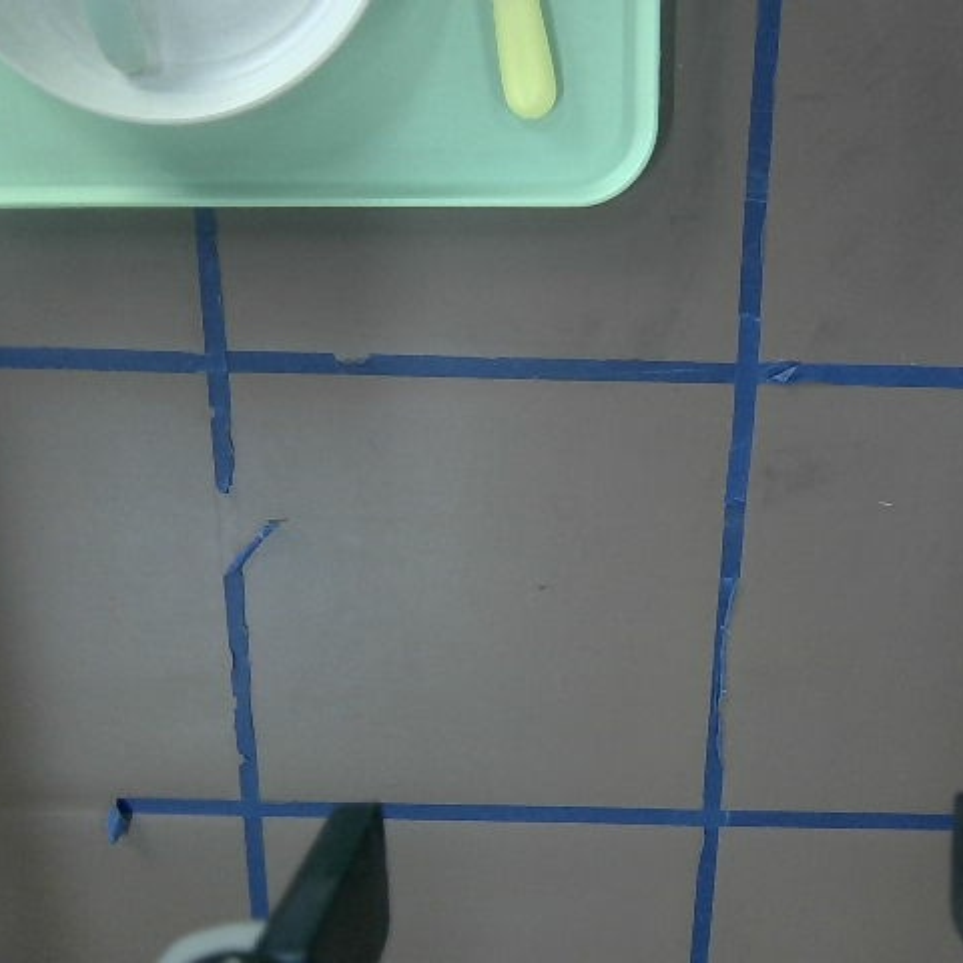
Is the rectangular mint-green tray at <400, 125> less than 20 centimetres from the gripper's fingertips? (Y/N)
N.

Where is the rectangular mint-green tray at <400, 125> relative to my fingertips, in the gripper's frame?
Left by 9.6 centimetres, up by 18.4 centimetres, forward by 25.3 centimetres.

